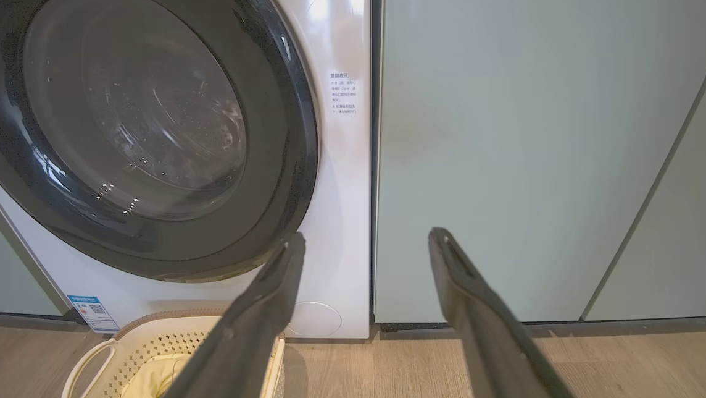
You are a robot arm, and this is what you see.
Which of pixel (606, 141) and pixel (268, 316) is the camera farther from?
pixel (606, 141)
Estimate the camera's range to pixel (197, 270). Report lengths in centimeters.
47.0 centimetres
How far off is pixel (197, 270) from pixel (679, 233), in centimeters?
77.7 centimetres
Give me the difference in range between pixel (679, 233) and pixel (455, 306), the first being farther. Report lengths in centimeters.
37.3 centimetres
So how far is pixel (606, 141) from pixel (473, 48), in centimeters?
22.9 centimetres
